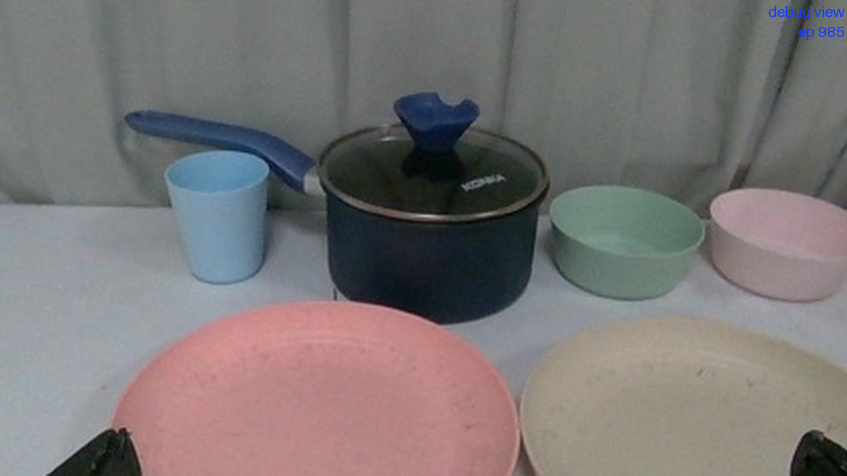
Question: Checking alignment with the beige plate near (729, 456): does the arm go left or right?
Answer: right

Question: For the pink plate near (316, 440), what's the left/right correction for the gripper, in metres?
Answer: left: 0.043

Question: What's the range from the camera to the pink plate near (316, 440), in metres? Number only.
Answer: 0.462

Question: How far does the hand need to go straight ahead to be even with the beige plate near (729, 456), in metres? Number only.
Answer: 0.261

